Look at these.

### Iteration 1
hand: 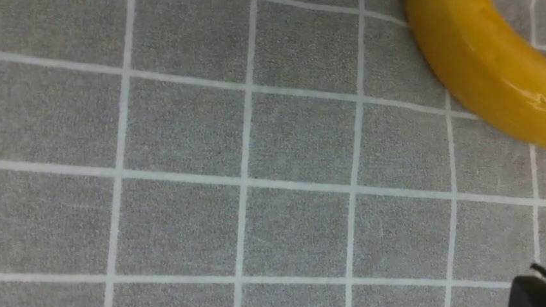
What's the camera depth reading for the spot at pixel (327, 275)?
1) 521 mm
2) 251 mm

2

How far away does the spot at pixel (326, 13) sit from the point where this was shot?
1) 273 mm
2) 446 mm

1

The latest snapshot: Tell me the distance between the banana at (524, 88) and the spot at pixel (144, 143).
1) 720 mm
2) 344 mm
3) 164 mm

3


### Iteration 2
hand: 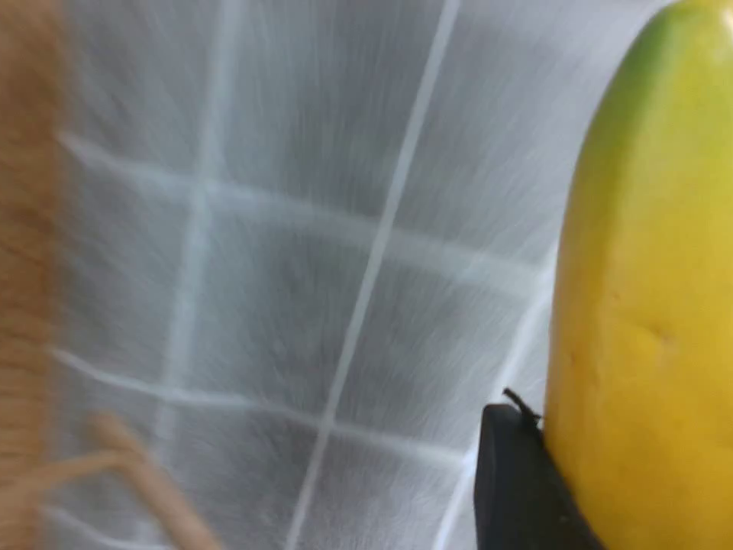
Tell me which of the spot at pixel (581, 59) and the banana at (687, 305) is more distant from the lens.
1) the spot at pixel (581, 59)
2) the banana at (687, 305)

1

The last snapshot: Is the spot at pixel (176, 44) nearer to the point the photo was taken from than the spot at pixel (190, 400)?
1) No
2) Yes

2


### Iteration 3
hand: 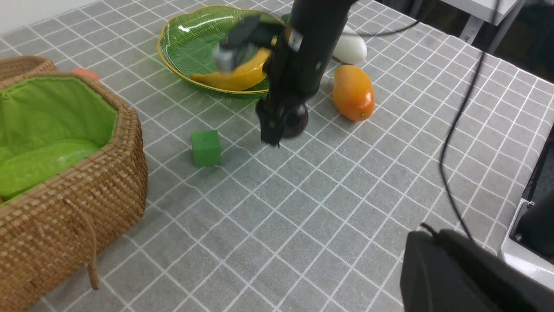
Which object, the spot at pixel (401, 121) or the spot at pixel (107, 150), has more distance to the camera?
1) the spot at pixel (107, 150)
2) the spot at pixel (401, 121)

2

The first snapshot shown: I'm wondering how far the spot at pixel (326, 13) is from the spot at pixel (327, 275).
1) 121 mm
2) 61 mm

1

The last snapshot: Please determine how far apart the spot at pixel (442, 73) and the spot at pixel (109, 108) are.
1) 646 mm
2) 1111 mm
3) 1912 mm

1

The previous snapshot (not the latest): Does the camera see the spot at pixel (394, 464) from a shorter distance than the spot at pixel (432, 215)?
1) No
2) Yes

1

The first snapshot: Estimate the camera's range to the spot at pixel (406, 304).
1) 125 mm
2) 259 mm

2

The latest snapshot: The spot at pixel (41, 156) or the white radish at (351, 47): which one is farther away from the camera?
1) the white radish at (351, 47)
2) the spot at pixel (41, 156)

1

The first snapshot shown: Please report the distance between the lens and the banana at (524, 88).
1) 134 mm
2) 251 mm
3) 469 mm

2

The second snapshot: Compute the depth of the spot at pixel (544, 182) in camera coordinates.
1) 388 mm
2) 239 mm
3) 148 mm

3

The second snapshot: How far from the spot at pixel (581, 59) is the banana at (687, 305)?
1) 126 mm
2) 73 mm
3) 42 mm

2

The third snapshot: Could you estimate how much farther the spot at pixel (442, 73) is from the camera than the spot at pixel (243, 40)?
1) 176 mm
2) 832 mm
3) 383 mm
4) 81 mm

3

